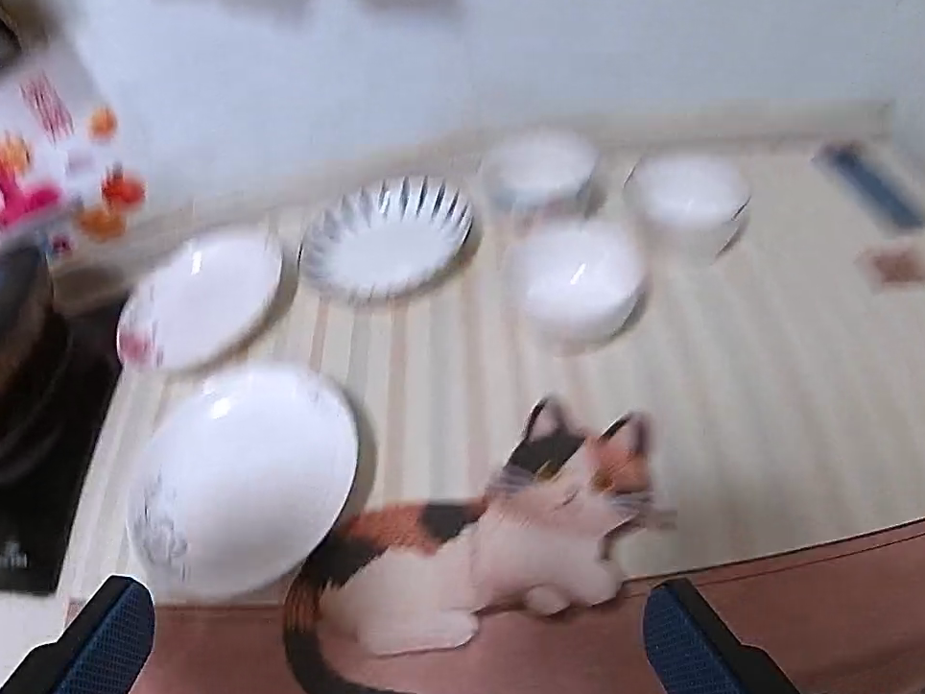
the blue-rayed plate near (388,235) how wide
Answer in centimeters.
18.7
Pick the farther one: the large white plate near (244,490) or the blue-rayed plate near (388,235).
blue-rayed plate
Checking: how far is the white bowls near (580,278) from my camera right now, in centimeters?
49.5
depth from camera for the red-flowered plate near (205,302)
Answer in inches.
25.1
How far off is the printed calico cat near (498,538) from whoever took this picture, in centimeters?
38.9
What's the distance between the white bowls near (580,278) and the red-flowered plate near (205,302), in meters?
0.404
